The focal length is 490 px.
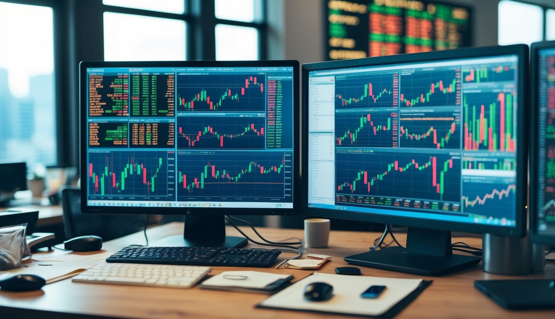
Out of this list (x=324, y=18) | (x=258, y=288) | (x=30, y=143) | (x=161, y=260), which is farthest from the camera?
(x=324, y=18)

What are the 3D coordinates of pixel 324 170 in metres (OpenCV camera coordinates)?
(0.12, 0.03, 1.26)

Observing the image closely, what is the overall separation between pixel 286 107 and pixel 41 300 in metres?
0.72

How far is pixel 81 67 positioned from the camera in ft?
4.41

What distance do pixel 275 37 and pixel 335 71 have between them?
8.53 feet

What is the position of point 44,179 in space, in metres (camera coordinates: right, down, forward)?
(-1.41, 0.12, 3.00)

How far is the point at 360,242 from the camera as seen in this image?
1.44 meters

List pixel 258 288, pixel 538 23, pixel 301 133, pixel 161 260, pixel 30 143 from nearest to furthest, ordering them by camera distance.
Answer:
1. pixel 258 288
2. pixel 161 260
3. pixel 301 133
4. pixel 30 143
5. pixel 538 23

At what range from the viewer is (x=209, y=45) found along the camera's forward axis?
3572 mm

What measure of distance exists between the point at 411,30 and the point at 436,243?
11.1 ft

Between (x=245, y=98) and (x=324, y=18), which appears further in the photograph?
(x=324, y=18)

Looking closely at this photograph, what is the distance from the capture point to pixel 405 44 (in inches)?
164

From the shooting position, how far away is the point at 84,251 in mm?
1354

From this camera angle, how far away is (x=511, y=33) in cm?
532

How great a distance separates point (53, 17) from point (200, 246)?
2.46 meters

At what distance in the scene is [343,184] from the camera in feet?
4.04

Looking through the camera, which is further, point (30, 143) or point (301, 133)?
point (30, 143)

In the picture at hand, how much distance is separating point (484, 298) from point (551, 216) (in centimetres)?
20

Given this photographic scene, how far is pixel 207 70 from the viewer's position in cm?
132

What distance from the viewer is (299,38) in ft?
12.1

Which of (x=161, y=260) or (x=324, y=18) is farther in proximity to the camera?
(x=324, y=18)

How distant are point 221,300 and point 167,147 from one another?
537mm

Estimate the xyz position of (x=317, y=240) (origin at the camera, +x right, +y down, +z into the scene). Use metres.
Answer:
(0.11, 0.23, 1.38)
